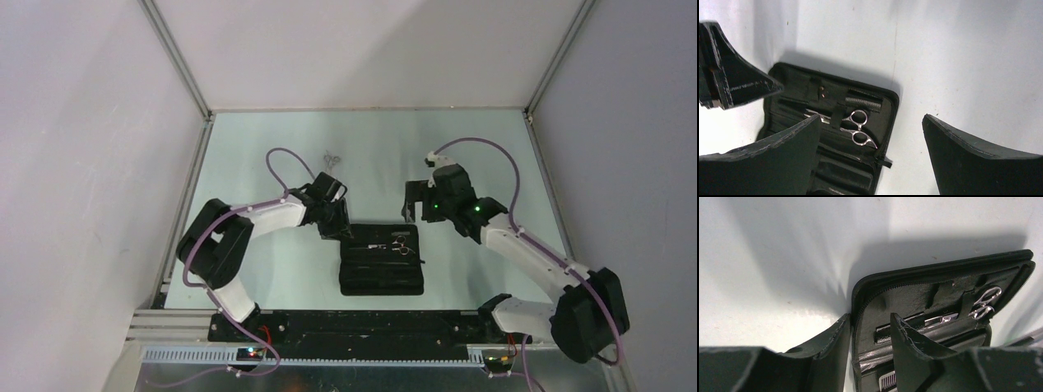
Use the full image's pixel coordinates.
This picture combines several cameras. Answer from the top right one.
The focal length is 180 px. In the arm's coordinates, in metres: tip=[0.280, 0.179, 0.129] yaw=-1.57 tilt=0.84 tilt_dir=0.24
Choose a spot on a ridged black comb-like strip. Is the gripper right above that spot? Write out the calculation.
Ridged black comb-like strip: pixel (863, 100)
Going straight down, the gripper lands at: (890, 105)
Gap right in the picture ≈ -0.041 m
Gap up in the picture ≈ 0.006 m
Picture right, in the arm's axes = (cos(yaw), sin(yaw)) = (cos(-1.57), sin(-1.57)) = (0.001, -1.000)
Picture up, in the arm's axes = (-sin(yaw), cos(yaw)) = (1.000, 0.001)
Move = gap right * picture right + gap up * picture up = -0.041 * (0.001, -1.000) + 0.006 * (1.000, 0.001) = (0.006, 0.041) m
Target = tip + move = (0.280, 0.179) + (0.006, 0.041) = (0.286, 0.220) m
Length of the move = sqrt(0.006^2 + 0.041^2) = 0.041 m
Lined up (within 0.02 m)? 0.041 >= 0.02, so no
